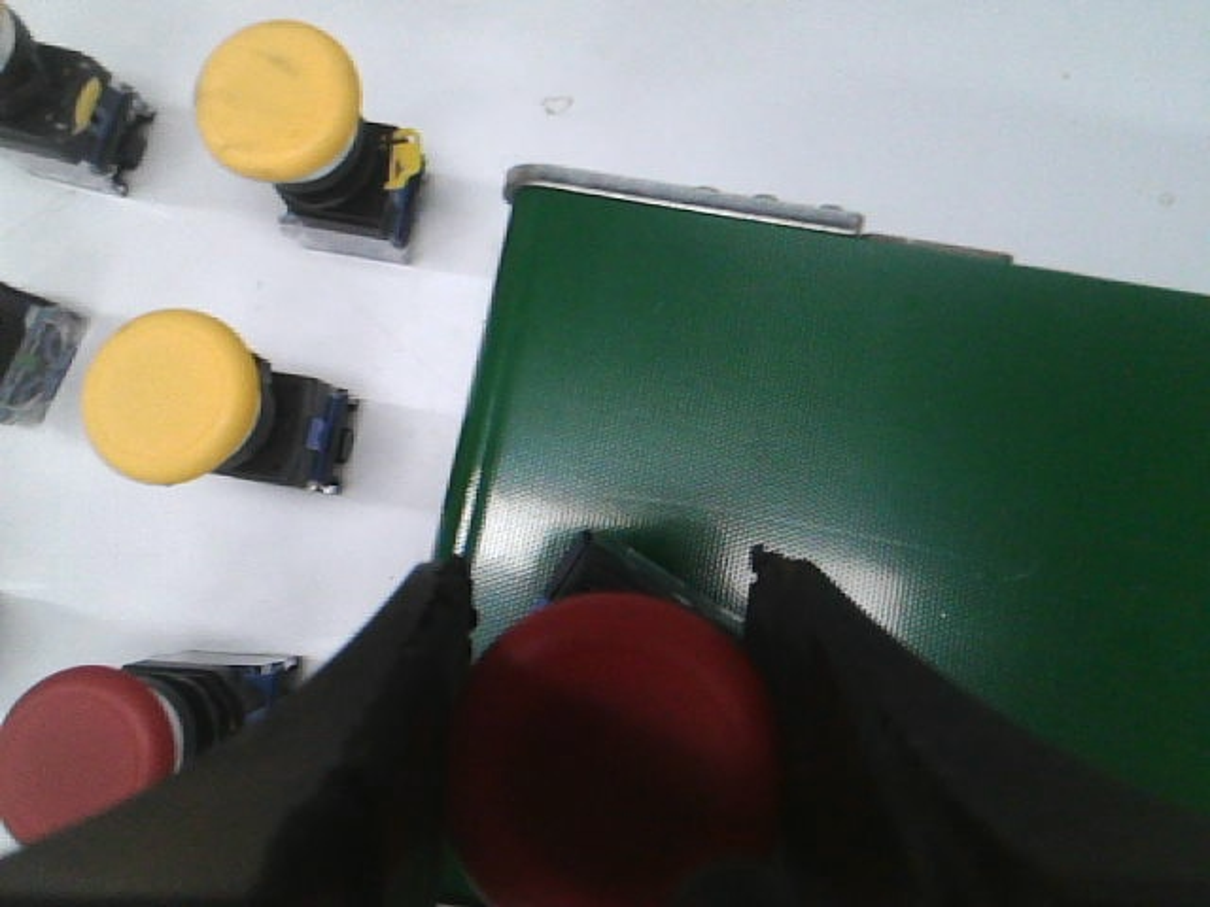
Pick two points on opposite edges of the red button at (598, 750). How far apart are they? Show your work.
True span ≈ 3.7 cm
Opposite edges: (452, 750), (776, 750)
Apparent span = 776 - 452 = 324 px
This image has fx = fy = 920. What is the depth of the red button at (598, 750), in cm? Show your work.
Distance = focal length · true span / apparent span = 920 · 3.7 / 324 = 10.5 cm
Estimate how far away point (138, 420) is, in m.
0.200
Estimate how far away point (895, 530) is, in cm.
19.5
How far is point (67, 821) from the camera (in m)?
0.189
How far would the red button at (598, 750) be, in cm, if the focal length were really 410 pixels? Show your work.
Distance = focal length · true span / apparent span = 410 · 3.7 / 324 = 4.7 cm
